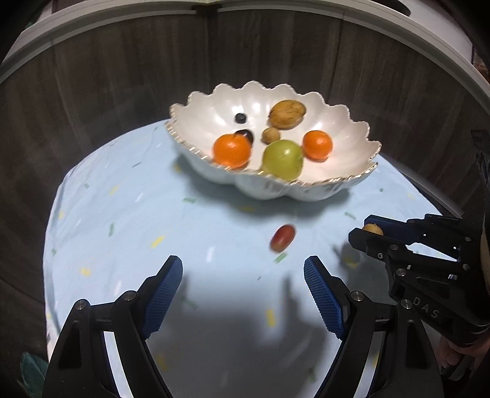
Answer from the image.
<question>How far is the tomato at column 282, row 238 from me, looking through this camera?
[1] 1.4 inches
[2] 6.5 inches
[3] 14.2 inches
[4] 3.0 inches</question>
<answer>2</answer>
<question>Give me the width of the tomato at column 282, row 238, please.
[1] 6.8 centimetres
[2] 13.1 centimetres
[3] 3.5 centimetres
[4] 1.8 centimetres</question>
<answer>4</answer>
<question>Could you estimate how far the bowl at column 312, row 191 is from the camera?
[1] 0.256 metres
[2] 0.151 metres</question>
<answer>2</answer>
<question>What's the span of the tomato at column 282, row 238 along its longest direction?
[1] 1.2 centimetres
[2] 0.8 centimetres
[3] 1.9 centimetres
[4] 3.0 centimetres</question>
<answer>4</answer>
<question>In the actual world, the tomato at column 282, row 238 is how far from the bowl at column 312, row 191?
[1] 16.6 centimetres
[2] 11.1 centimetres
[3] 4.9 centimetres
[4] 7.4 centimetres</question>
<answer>3</answer>
